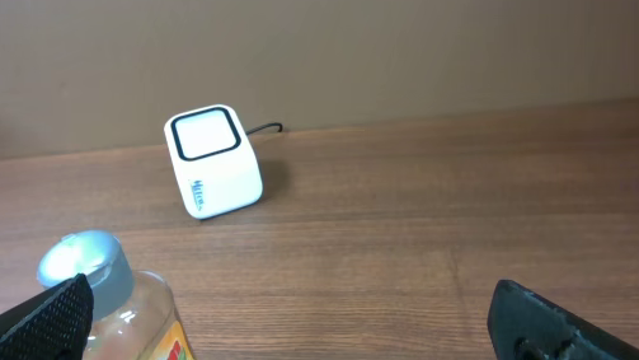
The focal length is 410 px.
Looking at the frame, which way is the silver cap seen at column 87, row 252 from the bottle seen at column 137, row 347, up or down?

up

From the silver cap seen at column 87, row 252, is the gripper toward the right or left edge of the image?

right

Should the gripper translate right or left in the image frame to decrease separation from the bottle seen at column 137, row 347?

left

